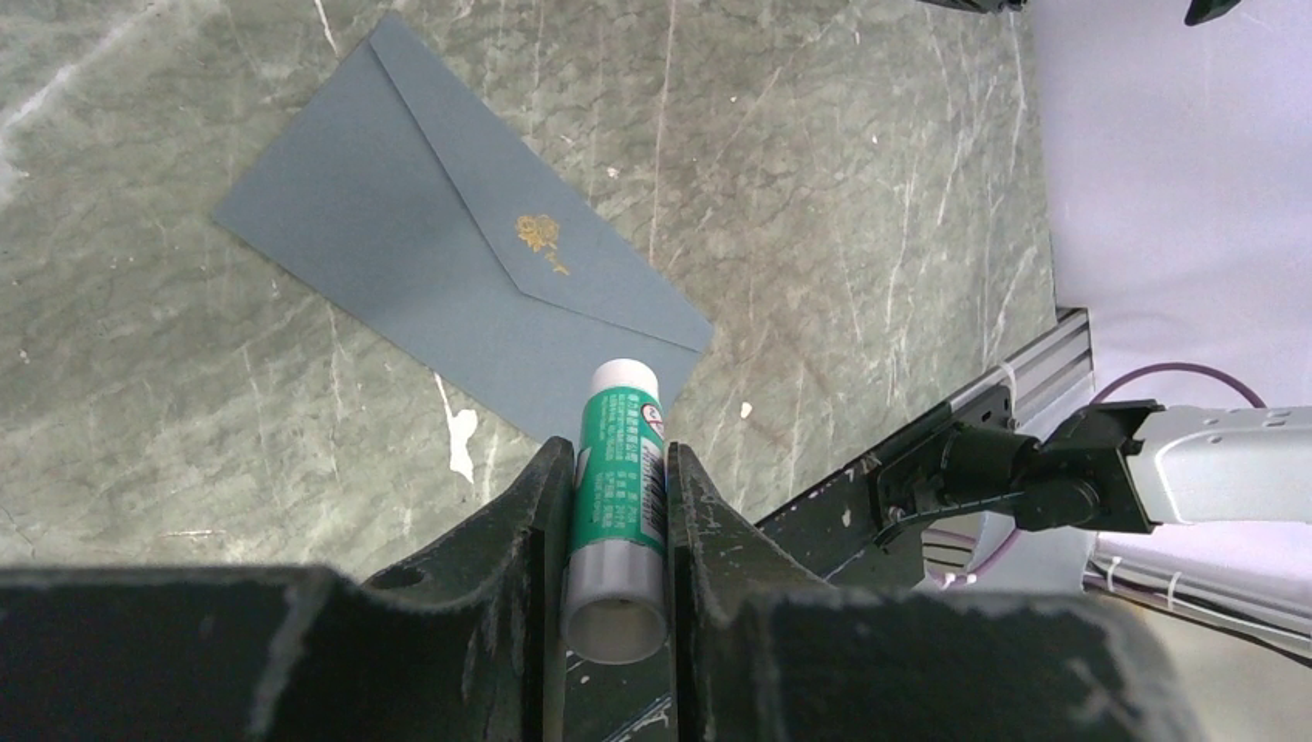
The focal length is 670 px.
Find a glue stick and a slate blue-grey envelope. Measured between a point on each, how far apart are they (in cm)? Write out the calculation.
Glue stick: at (613, 614), depth ≈ 11.3 cm
Slate blue-grey envelope: at (398, 200), depth ≈ 27.7 cm
Difference in the image plane ≈ 15.1 cm
Depth difference = 27.7 - 11.3 = 16.4 cm
Total distance = sqrt(difference in the image plane^2 + depth difference^2) = sqrt(15.1^2 + 16.4^2) = 22.3 cm
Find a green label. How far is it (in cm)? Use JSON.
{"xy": [621, 456], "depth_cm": 13.8}
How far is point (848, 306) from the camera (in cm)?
46.0
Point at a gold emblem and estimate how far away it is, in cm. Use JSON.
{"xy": [534, 228], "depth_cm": 31.5}
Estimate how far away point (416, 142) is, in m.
0.281
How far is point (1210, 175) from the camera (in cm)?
57.7
